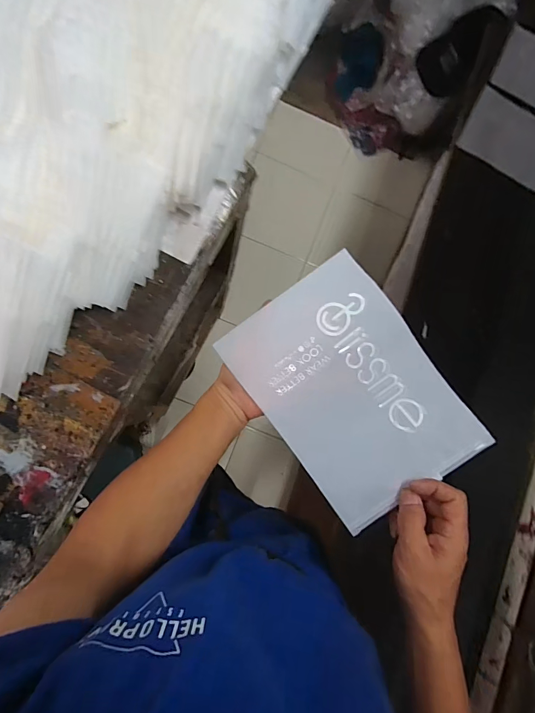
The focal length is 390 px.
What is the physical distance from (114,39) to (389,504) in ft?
1.939

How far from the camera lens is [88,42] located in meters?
0.434

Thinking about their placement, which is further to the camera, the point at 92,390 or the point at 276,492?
the point at 276,492

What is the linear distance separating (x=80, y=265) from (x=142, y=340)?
0.365 feet

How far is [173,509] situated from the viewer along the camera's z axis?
1.199 ft

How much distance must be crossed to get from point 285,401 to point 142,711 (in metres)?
0.282

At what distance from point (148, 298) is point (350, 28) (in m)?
1.597

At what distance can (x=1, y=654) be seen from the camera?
18.5 centimetres

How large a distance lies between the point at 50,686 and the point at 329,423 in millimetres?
310

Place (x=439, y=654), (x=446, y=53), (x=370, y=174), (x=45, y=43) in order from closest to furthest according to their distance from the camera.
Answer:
(x=439, y=654)
(x=45, y=43)
(x=446, y=53)
(x=370, y=174)

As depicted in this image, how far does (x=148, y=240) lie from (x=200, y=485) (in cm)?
28.9

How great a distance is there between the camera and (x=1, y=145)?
426 mm

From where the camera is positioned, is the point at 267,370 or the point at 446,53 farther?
the point at 446,53

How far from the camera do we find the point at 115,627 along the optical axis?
8.71 inches

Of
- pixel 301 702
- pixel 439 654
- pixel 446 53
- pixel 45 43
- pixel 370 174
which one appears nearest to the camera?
pixel 301 702

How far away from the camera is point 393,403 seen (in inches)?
16.45

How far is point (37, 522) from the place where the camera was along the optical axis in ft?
1.438

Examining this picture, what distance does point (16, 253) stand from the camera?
0.386m

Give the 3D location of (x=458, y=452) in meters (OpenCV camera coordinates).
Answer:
(0.188, 0.097, 0.397)

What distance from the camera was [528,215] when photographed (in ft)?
3.184

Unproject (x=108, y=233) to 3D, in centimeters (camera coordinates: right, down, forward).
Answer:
(-18.1, -13.7, 43.6)

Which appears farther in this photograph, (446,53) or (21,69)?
(446,53)

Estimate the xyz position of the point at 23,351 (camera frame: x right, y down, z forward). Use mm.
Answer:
(-272, -5, 416)
